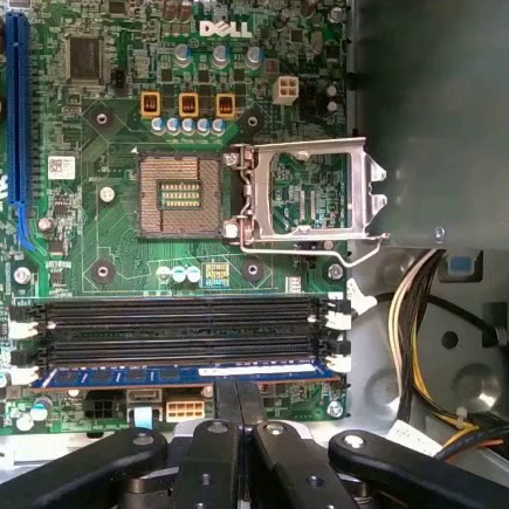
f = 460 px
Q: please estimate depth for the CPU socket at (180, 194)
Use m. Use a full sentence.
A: From where the picture was taken, the CPU socket at (180, 194) is about 0.229 metres away.
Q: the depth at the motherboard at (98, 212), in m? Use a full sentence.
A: Along the camera's viewing axis, the motherboard at (98, 212) is 0.227 metres out.
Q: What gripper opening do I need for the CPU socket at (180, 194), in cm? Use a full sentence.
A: The real width of the CPU socket at (180, 194) is roughly 4.0 centimetres.
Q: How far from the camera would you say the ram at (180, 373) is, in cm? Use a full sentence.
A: The camera sees the ram at (180, 373) at a depth of 21.1 centimetres.
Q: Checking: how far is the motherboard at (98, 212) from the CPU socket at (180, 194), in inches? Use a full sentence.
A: Measured point to point, the motherboard at (98, 212) and the CPU socket at (180, 194) are 1.6 inches apart.
